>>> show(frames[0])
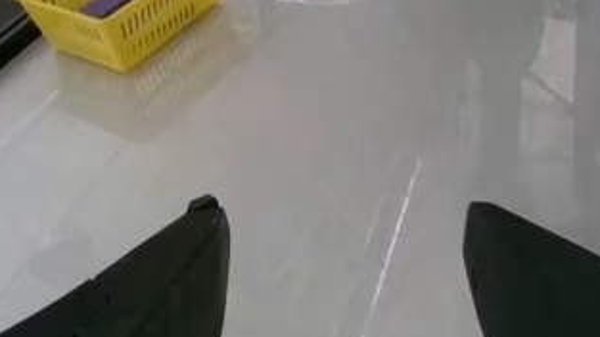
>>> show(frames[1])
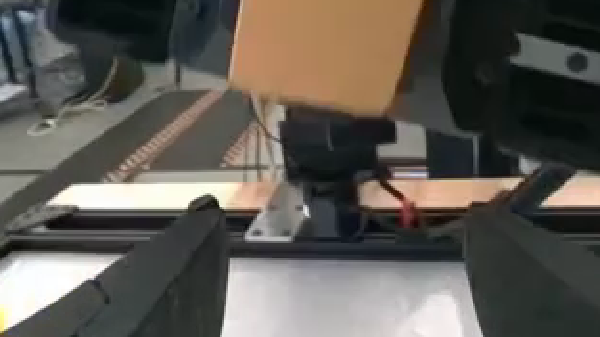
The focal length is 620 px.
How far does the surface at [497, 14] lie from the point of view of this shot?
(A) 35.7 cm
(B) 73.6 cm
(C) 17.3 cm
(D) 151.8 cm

C

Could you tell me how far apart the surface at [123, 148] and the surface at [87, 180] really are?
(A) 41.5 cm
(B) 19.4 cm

A

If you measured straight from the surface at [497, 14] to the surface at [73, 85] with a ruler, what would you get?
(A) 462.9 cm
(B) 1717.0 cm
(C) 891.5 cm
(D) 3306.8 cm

A

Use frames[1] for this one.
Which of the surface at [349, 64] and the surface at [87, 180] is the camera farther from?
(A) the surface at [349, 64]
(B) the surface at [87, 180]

B

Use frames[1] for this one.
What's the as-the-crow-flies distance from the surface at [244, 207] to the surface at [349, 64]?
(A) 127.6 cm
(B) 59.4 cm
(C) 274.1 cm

B

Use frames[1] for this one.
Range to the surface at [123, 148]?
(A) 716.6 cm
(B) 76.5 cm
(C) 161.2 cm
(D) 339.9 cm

D

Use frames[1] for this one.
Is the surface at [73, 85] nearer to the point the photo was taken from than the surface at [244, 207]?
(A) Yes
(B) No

B

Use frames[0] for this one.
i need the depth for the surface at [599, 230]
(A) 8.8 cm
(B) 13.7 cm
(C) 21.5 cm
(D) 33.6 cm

D

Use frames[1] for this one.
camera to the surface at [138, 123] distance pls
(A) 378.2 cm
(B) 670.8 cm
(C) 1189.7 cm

A

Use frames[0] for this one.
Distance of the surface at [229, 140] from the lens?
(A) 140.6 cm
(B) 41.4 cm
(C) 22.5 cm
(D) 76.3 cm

B

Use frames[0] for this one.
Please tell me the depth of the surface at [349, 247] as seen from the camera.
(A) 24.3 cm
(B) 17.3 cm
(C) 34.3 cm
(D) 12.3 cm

C

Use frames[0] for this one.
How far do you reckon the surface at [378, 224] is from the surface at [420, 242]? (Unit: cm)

2.6 cm

